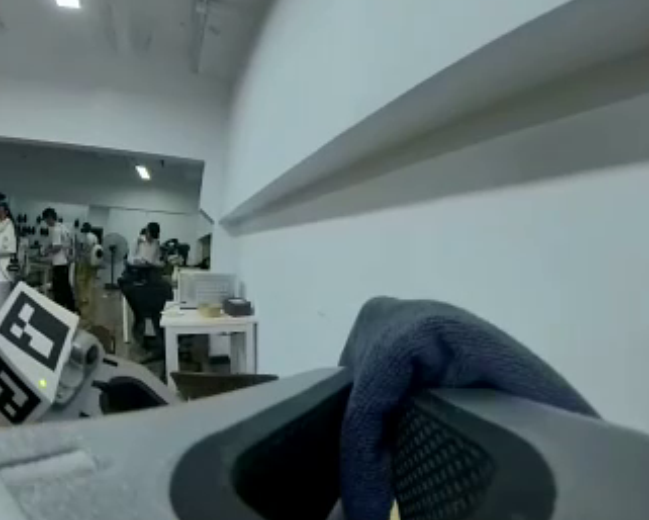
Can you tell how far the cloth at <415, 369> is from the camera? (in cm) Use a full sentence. From the viewpoint of this photo, the cloth at <415, 369> is 8 cm away.
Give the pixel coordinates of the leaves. I'd need a view that shows the leaves, and this one doesn't.
